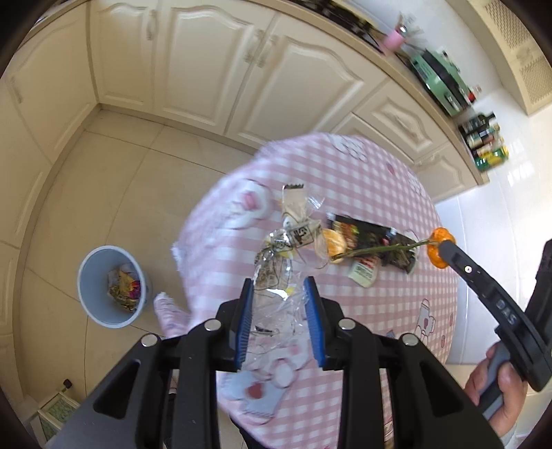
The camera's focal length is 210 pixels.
which is nearer, the pink checked table at (379, 193) or the small sachet at (362, 273) Answer: The small sachet, by the look of it.
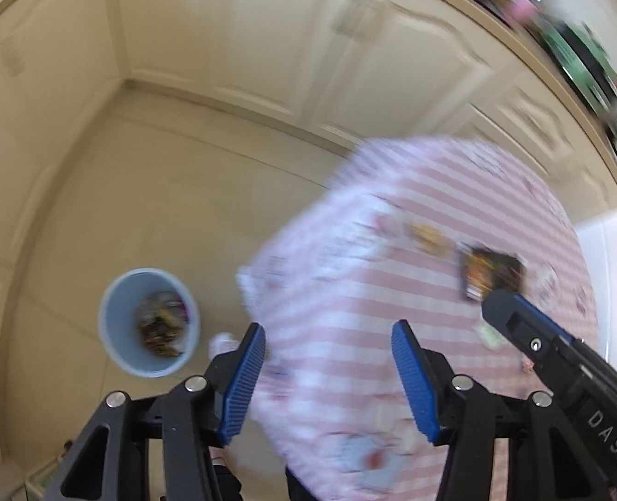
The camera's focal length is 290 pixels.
which is nearer, the pink checked tablecloth at (417, 224) or the light blue bin at (149, 322) Answer: The pink checked tablecloth, by the look of it.
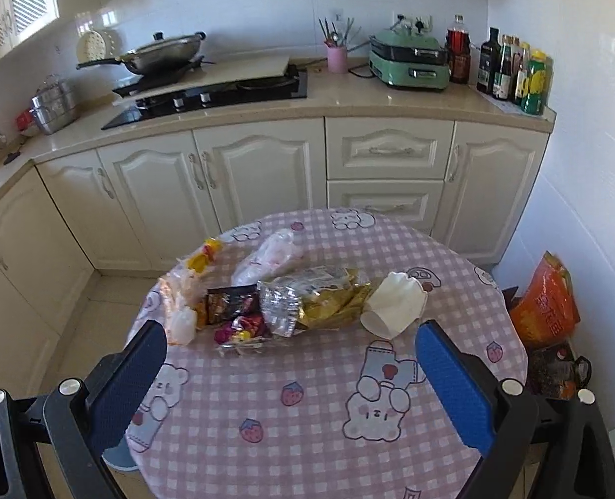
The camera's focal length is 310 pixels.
which is nearer, the orange-and-white bag at (181, 305) or the round table at (316, 449) Answer: The round table, by the look of it.
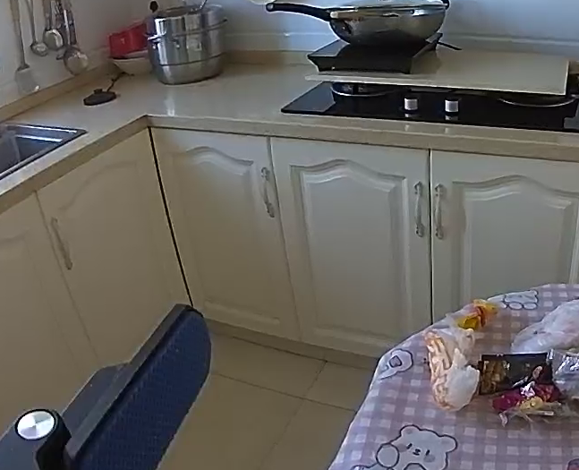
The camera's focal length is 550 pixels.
which is nearer, the surface at (316, 407) or the orange-white bag at (447, 364) Answer: The orange-white bag at (447, 364), by the look of it.
